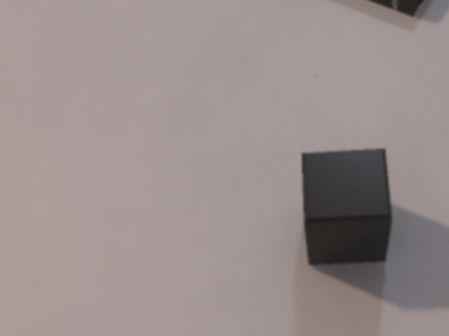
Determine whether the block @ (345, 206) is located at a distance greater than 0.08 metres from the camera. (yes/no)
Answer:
yes
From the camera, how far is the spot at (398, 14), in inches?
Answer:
In this image, the depth of the spot at (398, 14) is roughly 9.4 inches.
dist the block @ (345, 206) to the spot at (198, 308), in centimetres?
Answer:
The vector from the block @ (345, 206) to the spot at (198, 308) has a length of 5.5 centimetres.
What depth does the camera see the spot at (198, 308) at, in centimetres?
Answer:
From the lens, the spot at (198, 308) is about 19.3 centimetres away.
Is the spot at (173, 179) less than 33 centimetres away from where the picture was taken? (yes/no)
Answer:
yes
